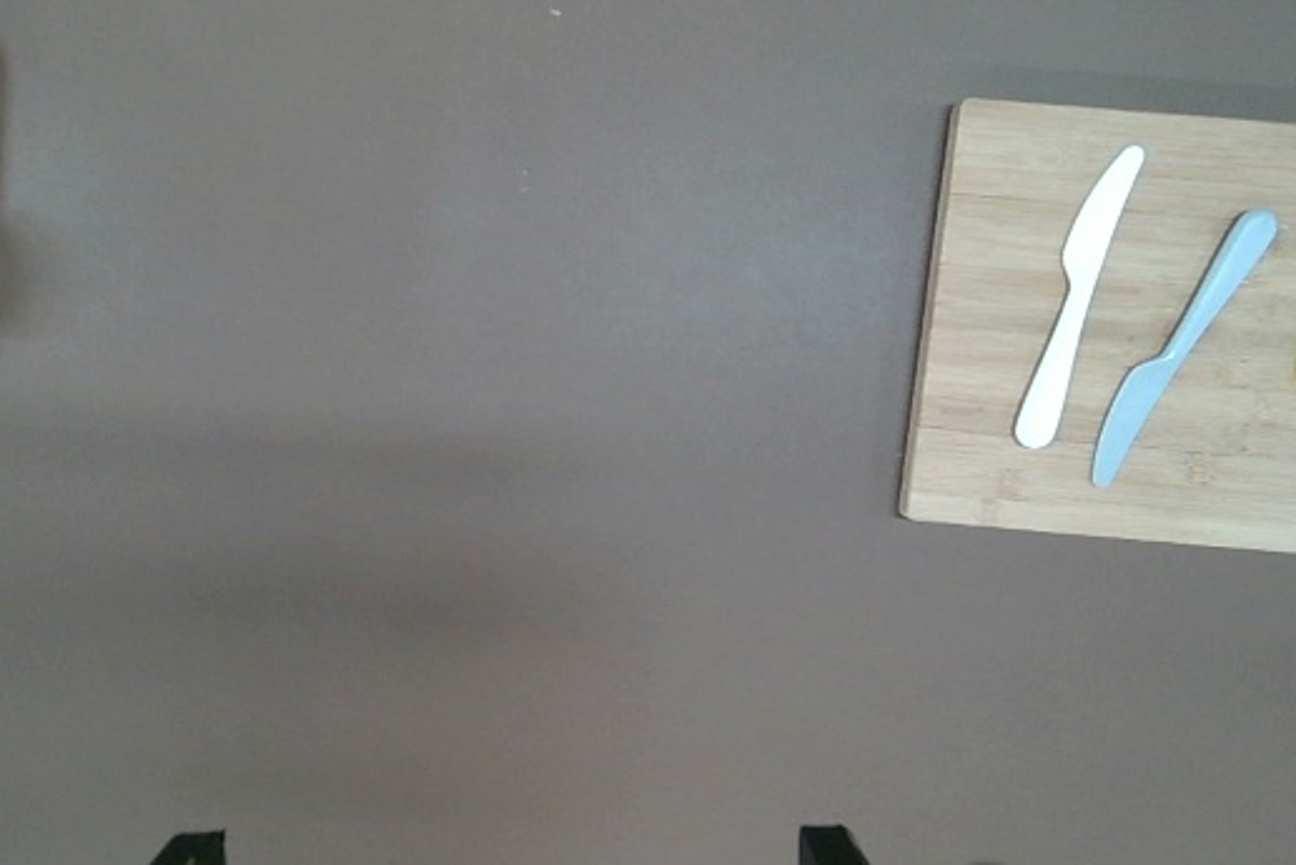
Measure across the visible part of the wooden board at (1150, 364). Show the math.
Physical size ≈ 23.9 cm
Edge pixels: (1136, 538), (1172, 116)
Size in pixels = √((1172 − 1136)² + (538 − 116)²) = 424 px
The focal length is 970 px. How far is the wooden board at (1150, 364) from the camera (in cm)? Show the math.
Distance = focal length × physical size ÷ size in pixels = 970 × 23.9 ÷ 424 = 54.7 cm
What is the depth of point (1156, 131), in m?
0.535
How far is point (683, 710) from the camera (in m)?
0.604
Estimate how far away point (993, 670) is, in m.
0.595
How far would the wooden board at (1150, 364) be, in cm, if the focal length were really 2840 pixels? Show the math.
Distance = focal length × physical size ÷ size in pixels = 2840 × 23.9 ÷ 424 = 160.1 cm
